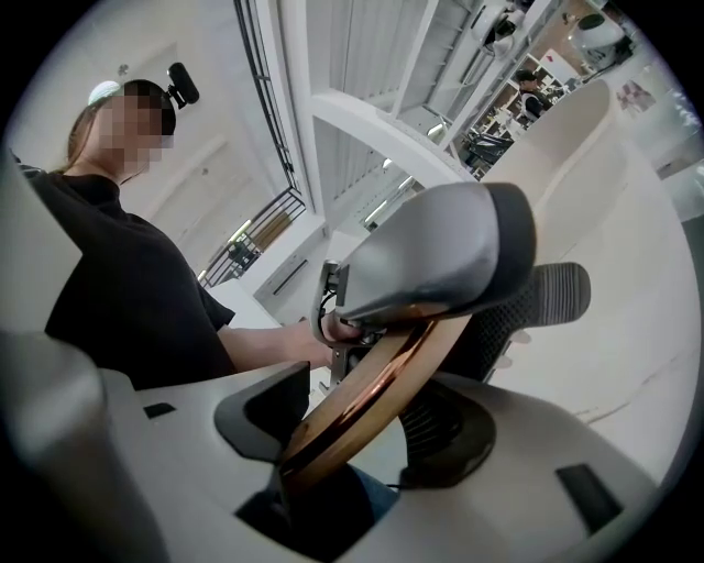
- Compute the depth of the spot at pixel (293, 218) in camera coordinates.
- About 358.2 cm.
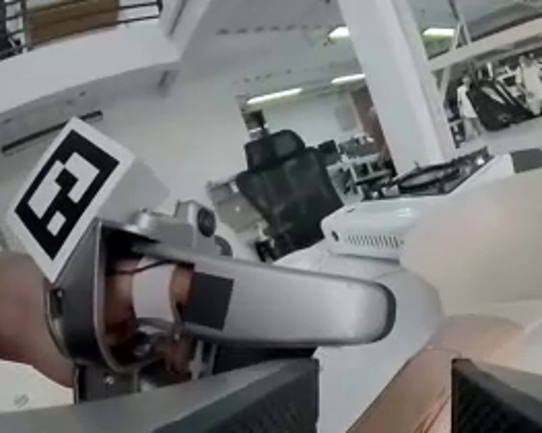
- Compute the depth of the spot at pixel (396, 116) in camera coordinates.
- About 126.9 cm.
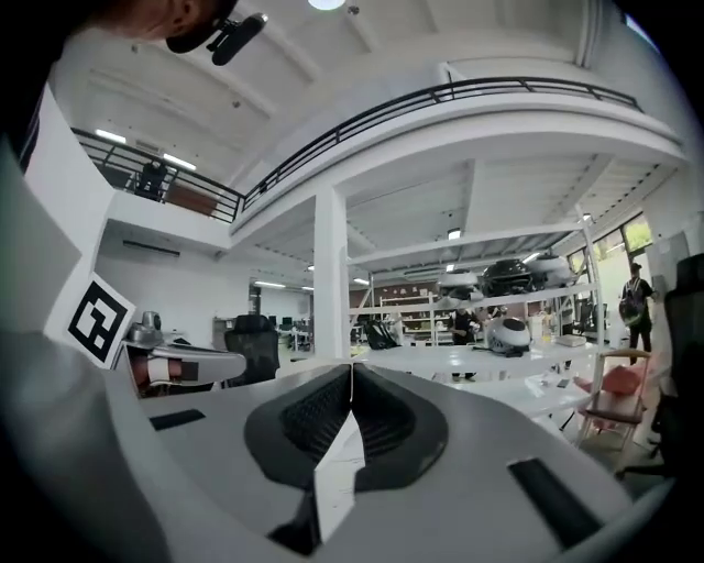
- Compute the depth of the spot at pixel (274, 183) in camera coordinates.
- About 268.3 cm.
